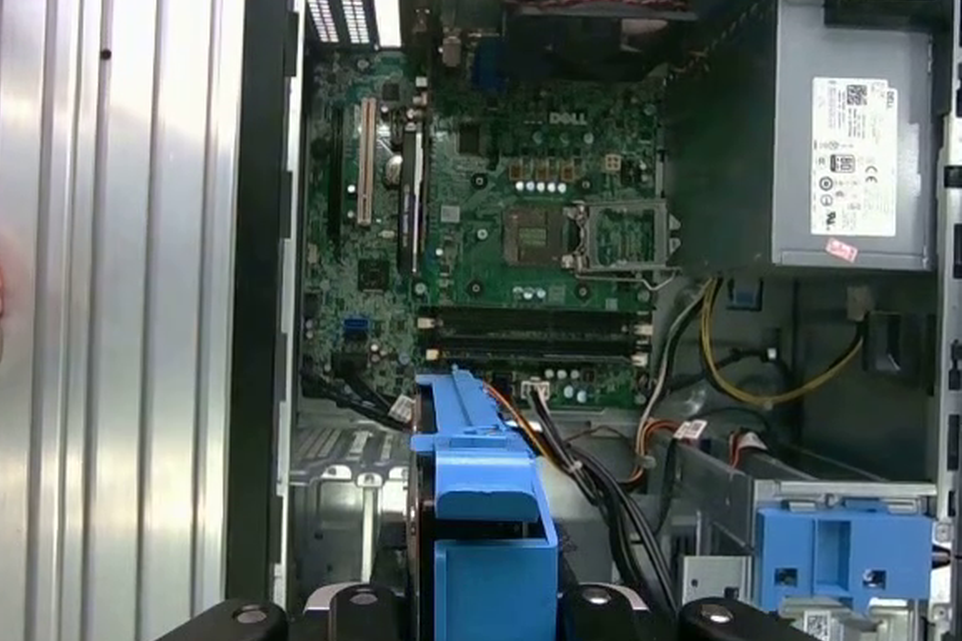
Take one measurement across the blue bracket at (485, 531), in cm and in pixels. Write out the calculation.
Physical span ~ 2.1 cm
Endpoints: (438, 536), (553, 525)
Span in the image = sqrt((553 - 438)**2 + (536 - 525)**2) = 116 px
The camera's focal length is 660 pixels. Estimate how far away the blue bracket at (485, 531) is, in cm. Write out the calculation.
Depth = focal length * physical span / span in the image = 660 * 2.1 / 116 = 11.9 cm
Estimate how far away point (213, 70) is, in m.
0.479
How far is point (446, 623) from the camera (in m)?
0.114
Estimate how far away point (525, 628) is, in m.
0.114
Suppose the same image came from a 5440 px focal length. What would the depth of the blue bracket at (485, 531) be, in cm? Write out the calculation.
Depth = focal length * physical span / span in the image = 5440 * 2.1 / 116 = 98.5 cm
